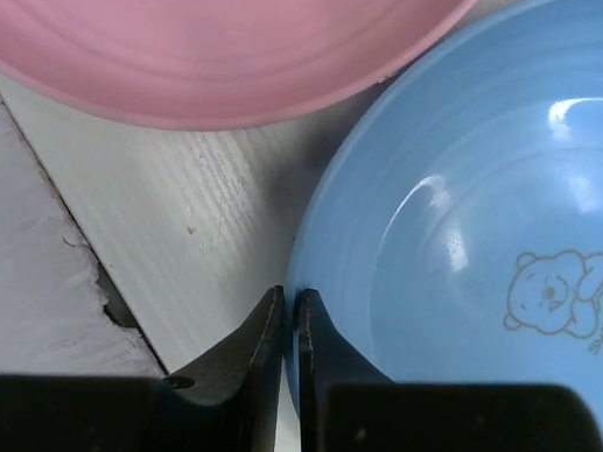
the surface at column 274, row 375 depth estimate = 86 millimeters.
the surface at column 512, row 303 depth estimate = 167 millimeters.
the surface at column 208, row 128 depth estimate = 129 millimeters.
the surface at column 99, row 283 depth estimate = 174 millimeters.
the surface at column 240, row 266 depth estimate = 169 millimeters.
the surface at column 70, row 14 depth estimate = 143 millimeters.
